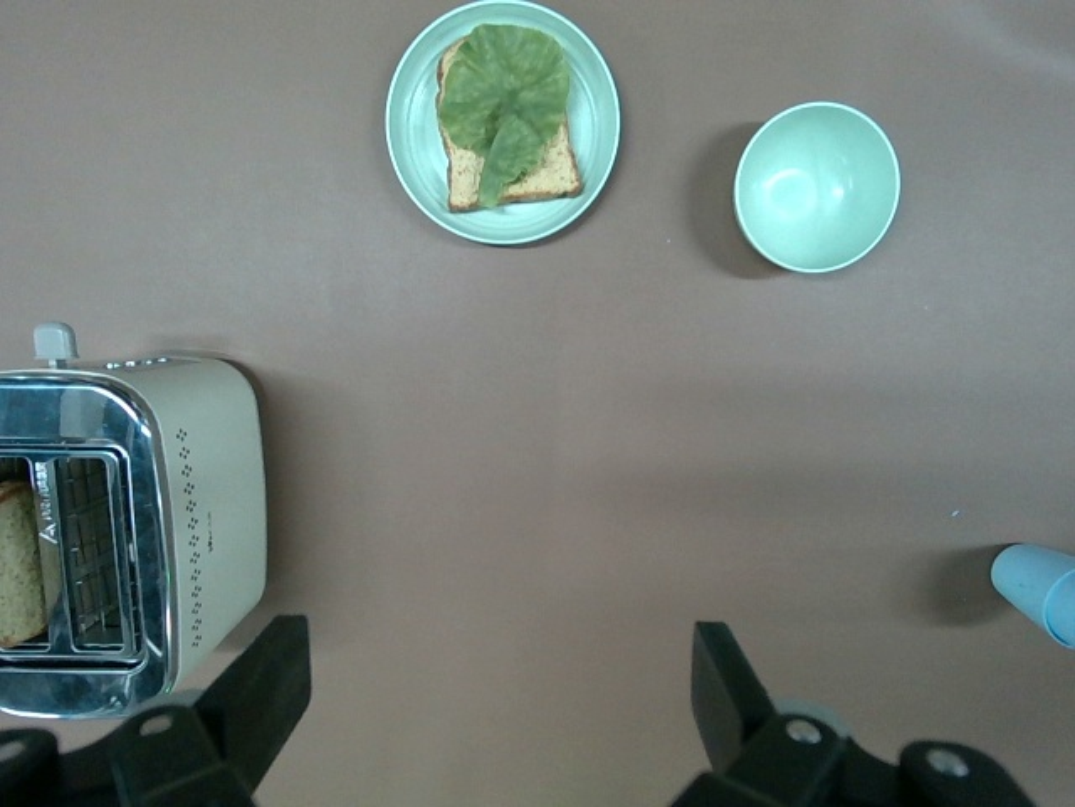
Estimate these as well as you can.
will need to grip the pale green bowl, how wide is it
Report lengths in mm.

132 mm or so.

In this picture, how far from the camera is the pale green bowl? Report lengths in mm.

That's 567 mm.

